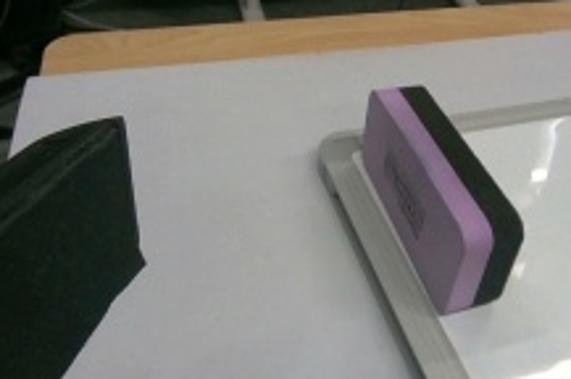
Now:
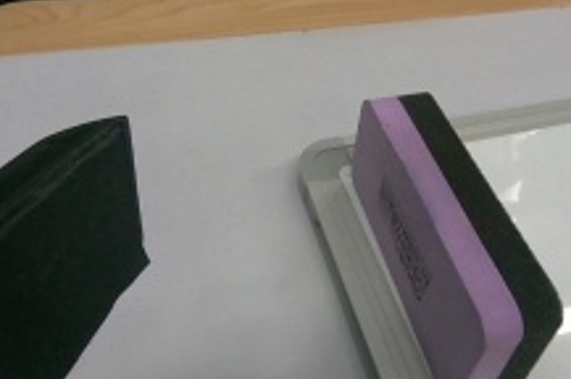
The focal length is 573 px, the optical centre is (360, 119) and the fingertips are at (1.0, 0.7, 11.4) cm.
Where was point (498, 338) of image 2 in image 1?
[475, 246]
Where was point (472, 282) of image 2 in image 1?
[455, 208]
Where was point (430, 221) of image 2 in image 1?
[423, 171]
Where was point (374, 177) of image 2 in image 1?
[380, 150]
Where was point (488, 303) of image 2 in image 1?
[467, 220]
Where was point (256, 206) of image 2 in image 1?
[284, 184]
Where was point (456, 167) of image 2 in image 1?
[443, 134]
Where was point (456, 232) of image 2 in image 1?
[443, 178]
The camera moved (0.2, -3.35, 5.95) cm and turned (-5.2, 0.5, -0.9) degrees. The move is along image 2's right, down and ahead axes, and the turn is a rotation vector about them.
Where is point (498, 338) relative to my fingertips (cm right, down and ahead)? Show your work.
In image 1: (475, 246)
Lens distortion: small
Without the rotation = (475, 246) rotated by (5.2, -0.5, 0.9) degrees = (466, 194)
Parallax in y = 194 - 338 = -144 px
Pixels from centre = 194 - 119 = 75 px
Depth = (focal length * move down - pixels from centre * move ahead) / parallax = (573 * (-3.35) - 75 * 5.95) / (-144) = (-1919.55 - 446.25) / (-144) = -2365.8 / (-144) = 16.4 cm
Right of the camera = (x - centre x) * depth / focal length = (498 - 360) * 16.4 / 573 = 3.9 cm
Down from the camera = (y - centre y) * depth / focal length = (338 - 119) * 16.4 / 573 = 6.3 cm
From the fingertips = (right, down, depth) - fingertips = (3.9, 6.3, 16.4) - (1.0, 0.7, 11.4) = (2.9, 5.6, 5.0) cm
Between the fingers? no
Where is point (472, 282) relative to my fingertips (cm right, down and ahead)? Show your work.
In image 1: (455, 208)
Lens distortion: small
Without the rotation = (455, 208) rotated by (5.2, -0.5, 0.9) degrees = (448, 157)
Parallax in y = 157 - 282 = -125 px
Pixels from centre = 157 - 119 = 38 px
Depth = (focal length * move down - pixels from centre * move ahead) / parallax = (573 * (-3.35) - 38 * 5.95) / (-125) = (-1919.55 - 226.1) / (-125) = -2145.65 / (-125) = 17.2 cm
Right of the camera = (x - centre x) * depth / focal length = (472 - 360) * 17.2 / 573 = 3.4 cm
Down from the camera = (y - centre y) * depth / focal length = (282 - 119) * 17.2 / 573 = 4.9 cm
From the fingertips = (right, down, depth) - fingertips = (3.4, 4.9, 17.2) - (1.0, 0.7, 11.4) = (2.4, 4.2, 5.8) cm
Between the fingers? no
